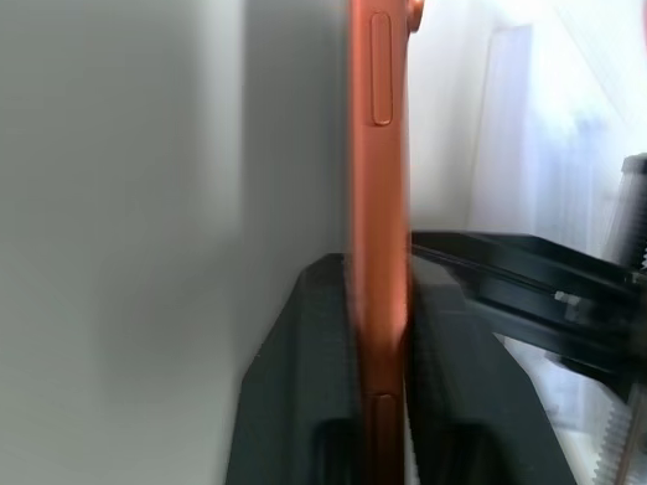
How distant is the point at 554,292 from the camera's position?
0.441 feet

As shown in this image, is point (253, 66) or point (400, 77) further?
point (253, 66)

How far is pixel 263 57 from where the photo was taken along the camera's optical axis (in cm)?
12.4

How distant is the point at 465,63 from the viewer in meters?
0.20

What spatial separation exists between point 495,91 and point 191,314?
170 mm

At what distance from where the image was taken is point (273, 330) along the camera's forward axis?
0.243 feet

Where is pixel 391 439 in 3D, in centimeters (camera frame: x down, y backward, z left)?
(2.8, -7.1, -1.0)

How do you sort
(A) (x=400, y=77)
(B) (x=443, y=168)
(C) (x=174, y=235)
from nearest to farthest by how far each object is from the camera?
(A) (x=400, y=77) < (C) (x=174, y=235) < (B) (x=443, y=168)

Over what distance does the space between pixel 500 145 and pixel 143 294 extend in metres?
0.17

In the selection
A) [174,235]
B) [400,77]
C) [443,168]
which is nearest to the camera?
[400,77]

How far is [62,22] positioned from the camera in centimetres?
9.1

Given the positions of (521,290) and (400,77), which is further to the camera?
(521,290)

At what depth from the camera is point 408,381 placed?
0.235 feet

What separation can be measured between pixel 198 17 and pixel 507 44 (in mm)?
160

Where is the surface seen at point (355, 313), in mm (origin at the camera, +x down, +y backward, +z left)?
(10, -73, -5)

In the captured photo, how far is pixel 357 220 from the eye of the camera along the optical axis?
0.240ft

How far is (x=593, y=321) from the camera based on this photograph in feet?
0.45

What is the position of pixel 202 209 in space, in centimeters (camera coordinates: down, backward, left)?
(-0.7, -10.9, 2.7)

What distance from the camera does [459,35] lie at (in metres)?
0.20

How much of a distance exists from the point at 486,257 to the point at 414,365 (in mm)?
70

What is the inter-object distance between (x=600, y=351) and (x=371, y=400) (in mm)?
98
